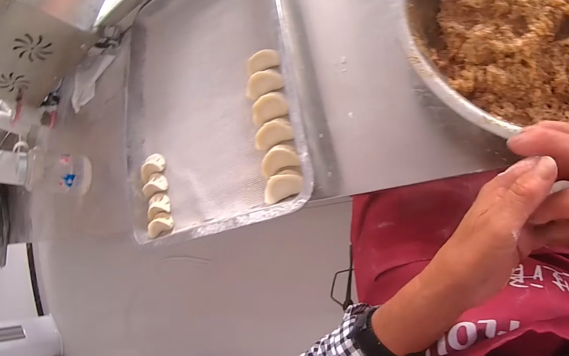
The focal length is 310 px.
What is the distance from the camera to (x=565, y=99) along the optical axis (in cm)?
21.6

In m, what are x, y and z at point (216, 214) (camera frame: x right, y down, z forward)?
(-0.098, 0.051, 0.440)

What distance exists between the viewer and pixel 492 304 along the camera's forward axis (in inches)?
8.77

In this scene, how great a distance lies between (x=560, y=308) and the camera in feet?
0.609

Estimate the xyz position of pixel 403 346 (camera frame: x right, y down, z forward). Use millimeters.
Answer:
(81, 125, 193)

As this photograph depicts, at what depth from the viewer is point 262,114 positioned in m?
0.392

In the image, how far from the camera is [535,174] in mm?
136

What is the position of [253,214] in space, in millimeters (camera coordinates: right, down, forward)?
(-36, 41, 359)

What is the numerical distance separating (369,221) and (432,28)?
0.262 metres

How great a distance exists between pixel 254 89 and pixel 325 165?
137 millimetres

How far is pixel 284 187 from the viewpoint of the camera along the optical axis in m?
0.375

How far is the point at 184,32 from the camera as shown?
0.515 metres

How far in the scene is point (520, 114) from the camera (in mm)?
233

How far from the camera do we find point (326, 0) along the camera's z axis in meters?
0.396
